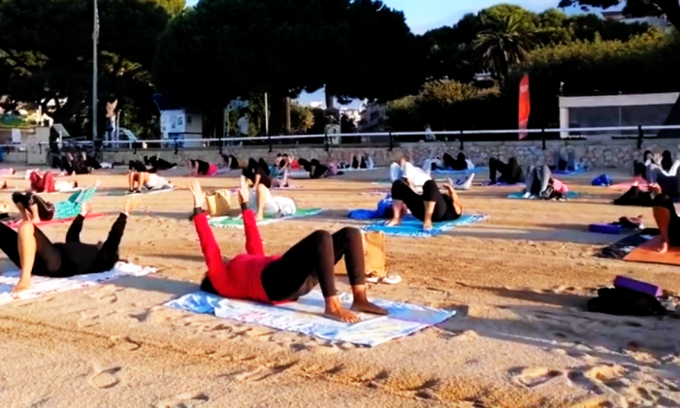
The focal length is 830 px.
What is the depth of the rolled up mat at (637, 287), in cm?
583.2
